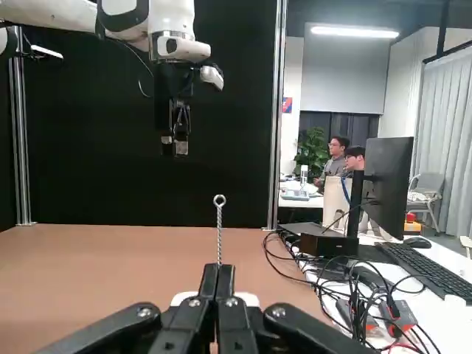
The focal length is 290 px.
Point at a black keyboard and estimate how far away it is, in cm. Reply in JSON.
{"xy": [445, 283], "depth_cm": 84.6}
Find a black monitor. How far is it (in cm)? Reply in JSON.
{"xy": [387, 154], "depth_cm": 101.2}
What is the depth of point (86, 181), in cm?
131.7
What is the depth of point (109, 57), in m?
1.24
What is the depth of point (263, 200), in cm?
135.9
